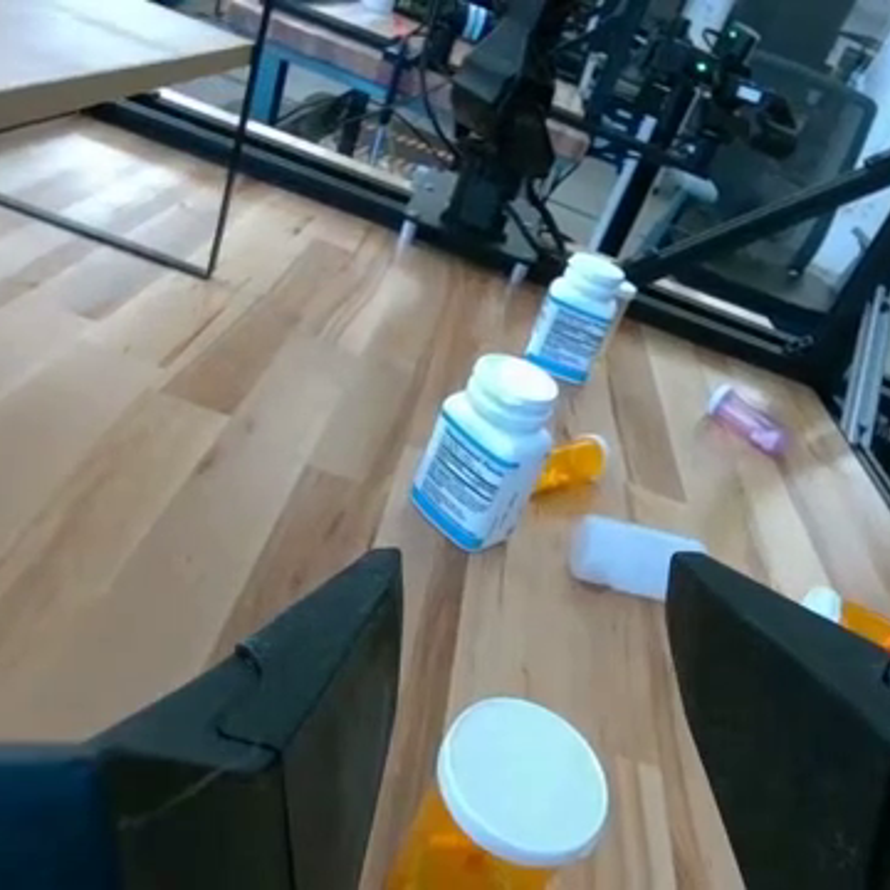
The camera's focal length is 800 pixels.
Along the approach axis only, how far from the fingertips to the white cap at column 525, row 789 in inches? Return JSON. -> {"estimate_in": 2.5}
